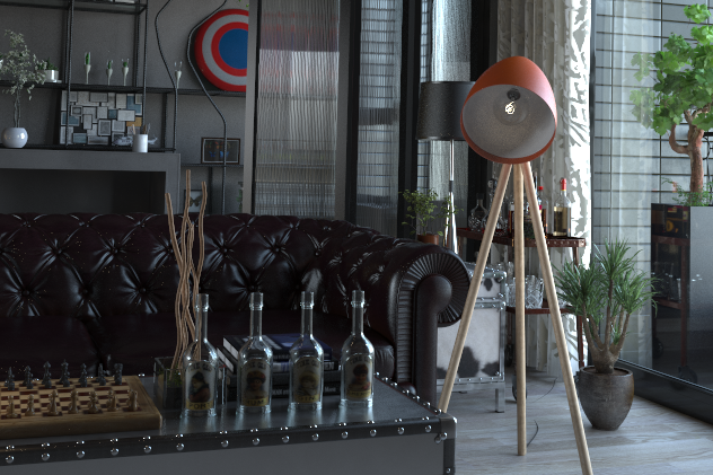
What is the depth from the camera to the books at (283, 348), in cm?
273.0
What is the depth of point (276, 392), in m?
2.708
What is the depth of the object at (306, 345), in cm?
249.9
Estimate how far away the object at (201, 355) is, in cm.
240.9
